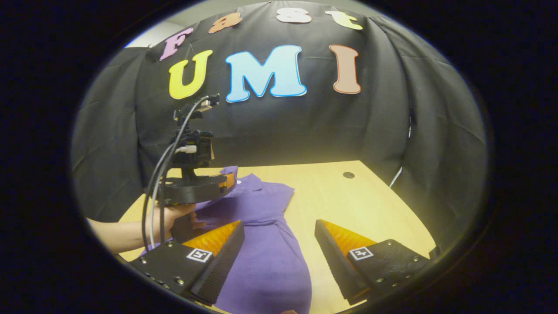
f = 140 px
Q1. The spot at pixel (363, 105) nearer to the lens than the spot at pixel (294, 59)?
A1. No

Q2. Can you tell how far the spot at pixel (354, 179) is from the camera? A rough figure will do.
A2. 51 cm

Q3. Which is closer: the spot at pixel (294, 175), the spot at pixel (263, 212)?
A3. The spot at pixel (263, 212)

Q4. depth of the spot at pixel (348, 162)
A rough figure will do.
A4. 65 cm

